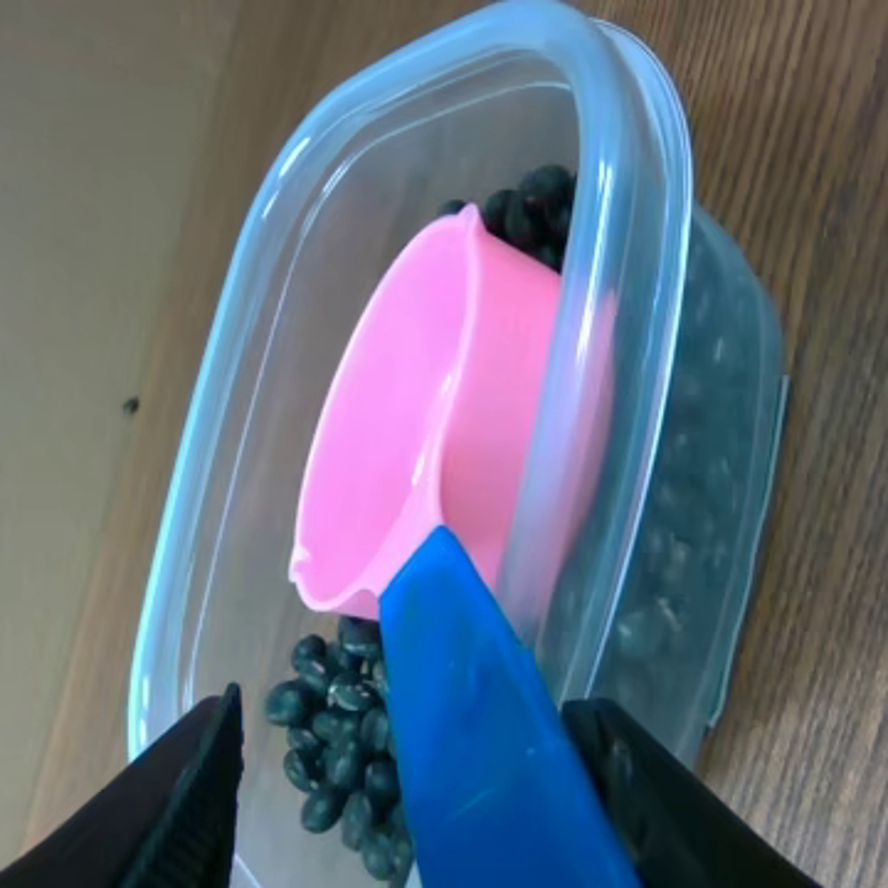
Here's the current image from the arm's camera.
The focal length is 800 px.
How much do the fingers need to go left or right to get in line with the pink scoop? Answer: 0.3 inches to the right.
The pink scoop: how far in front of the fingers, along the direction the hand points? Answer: 1.2 inches ahead.
